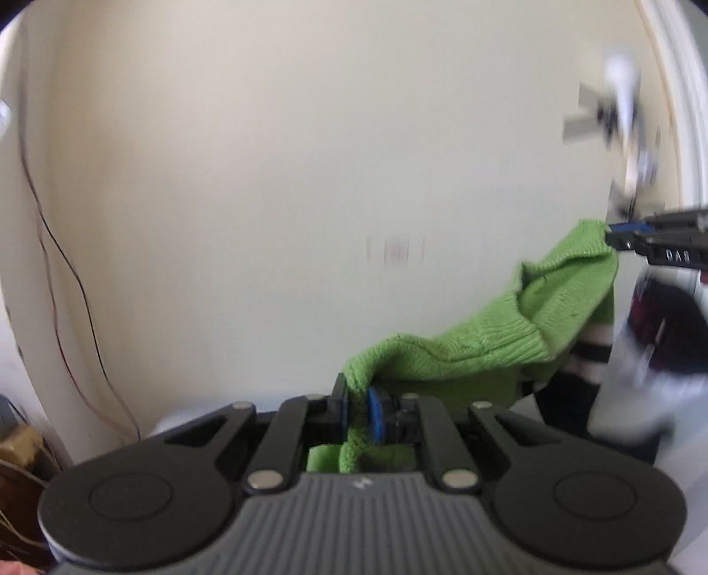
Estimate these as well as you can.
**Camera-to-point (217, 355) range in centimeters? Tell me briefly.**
Around 49.5 centimeters.

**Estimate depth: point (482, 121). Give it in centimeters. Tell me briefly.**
Approximately 44.9 centimeters.

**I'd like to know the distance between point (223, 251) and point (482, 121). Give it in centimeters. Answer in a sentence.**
The distance is about 45.4 centimeters.

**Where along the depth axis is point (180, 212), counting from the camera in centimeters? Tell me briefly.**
Close to 42.9 centimeters.

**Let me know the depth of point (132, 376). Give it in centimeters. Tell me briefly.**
Close to 47.6 centimeters.

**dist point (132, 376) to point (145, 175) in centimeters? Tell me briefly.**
Just about 34.8 centimeters.

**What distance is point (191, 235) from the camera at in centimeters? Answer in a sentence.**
Point (191, 235) sits about 44.1 centimeters away.

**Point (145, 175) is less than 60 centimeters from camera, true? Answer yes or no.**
yes

